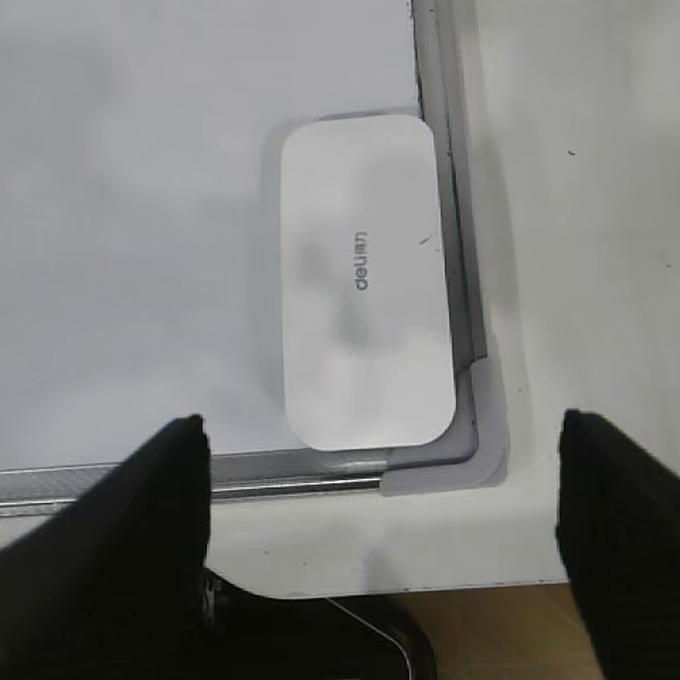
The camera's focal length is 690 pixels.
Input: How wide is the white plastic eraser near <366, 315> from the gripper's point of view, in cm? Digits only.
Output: 5.9
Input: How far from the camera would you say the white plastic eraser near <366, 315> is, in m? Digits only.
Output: 0.247
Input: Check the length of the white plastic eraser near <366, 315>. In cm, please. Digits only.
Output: 12.9
